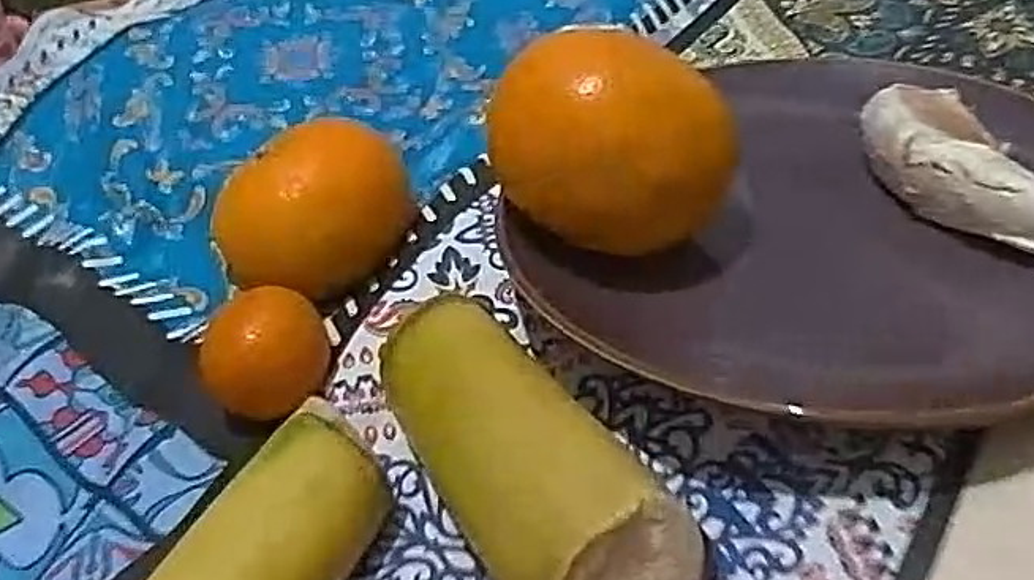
Operator: The small orange at (614, 141): how wide? Report lengths in cm.
Robot: I'd put it at 6.5 centimeters.
Operator: the depth at the round dark brown plate? Report lengths in cm.
Robot: It's 25.7 centimeters away.
Operator: Tell me the distance from the viewpoint to the small orange at (614, 141). Report lengths in cm.
Robot: The small orange at (614, 141) sits about 22.8 centimeters away.
